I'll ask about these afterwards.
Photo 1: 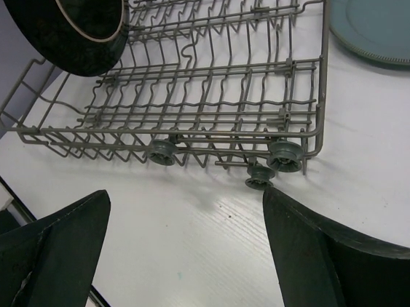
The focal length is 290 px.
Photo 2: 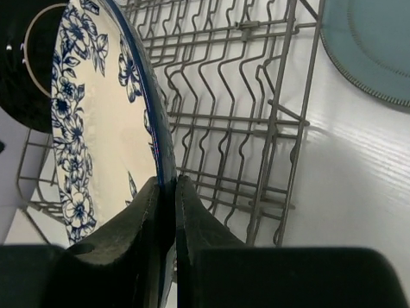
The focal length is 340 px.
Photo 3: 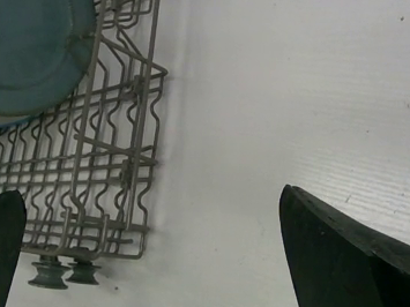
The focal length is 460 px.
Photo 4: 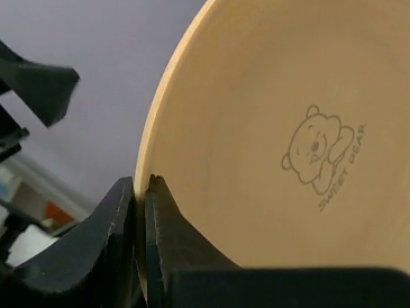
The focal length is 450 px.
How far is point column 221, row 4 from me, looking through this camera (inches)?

5.2 inches

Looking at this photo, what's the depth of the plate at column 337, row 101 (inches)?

7.9 inches

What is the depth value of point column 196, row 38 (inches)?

5.1 inches

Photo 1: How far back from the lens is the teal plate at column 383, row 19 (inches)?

14.7 inches

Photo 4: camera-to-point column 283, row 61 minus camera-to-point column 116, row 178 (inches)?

-25.5 inches

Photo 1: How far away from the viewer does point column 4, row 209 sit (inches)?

17.2 inches

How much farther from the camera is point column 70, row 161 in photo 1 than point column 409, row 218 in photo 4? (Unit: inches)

8.2 inches

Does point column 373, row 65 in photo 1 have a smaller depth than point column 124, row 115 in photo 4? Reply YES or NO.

YES

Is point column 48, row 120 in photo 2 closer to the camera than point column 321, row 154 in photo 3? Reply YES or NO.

NO

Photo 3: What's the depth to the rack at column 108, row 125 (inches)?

18.0 inches

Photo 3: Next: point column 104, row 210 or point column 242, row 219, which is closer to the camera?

Point column 242, row 219

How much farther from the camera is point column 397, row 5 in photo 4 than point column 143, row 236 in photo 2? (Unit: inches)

4.2 inches

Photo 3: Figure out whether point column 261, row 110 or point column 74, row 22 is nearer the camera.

Point column 261, row 110

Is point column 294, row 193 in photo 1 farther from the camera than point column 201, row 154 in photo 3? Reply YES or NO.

NO

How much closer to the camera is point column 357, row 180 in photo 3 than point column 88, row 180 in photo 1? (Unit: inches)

4.9 inches

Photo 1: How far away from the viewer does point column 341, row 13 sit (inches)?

15.4 inches

